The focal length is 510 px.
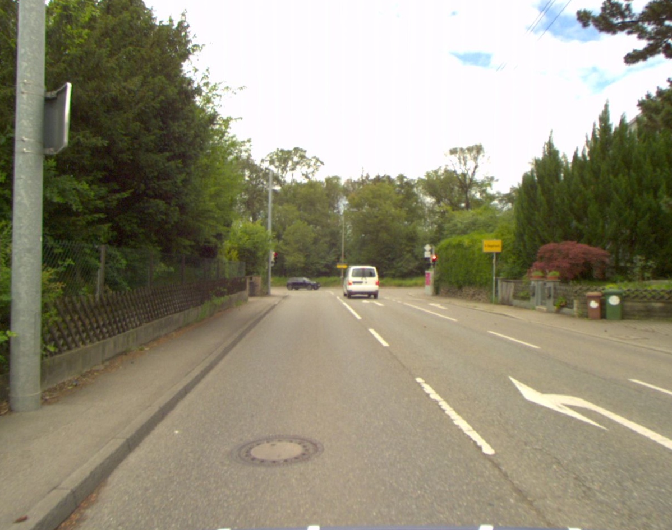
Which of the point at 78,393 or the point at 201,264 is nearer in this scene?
the point at 78,393

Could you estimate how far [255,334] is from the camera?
43.5 ft

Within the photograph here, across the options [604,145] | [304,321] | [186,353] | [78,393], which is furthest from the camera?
[604,145]

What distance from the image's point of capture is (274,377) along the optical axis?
7853 mm

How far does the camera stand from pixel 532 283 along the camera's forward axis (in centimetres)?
2214

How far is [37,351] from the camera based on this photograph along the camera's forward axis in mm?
5535

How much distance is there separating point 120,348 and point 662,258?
73.6 feet

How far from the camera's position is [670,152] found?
22391mm

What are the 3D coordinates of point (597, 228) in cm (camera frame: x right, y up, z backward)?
(1121, 157, -2259)

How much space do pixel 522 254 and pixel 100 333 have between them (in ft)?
72.5

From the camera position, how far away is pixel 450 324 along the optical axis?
52.8 ft

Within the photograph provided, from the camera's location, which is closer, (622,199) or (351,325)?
(351,325)

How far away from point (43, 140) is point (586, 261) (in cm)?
2227

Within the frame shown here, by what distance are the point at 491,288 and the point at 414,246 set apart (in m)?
42.2

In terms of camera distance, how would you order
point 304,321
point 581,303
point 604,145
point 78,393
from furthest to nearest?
point 604,145 → point 581,303 → point 304,321 → point 78,393

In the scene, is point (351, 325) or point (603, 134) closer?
point (351, 325)

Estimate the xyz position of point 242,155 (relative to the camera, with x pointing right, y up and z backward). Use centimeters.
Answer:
(-266, 306, -1424)

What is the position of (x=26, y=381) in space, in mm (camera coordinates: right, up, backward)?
(-2929, -1099, -4675)

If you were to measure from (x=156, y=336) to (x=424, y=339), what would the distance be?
19.9 ft

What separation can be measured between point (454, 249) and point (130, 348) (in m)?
26.9

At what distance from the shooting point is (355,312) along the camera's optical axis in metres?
19.9

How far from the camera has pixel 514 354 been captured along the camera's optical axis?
10244 millimetres

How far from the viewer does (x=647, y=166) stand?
73.8 ft
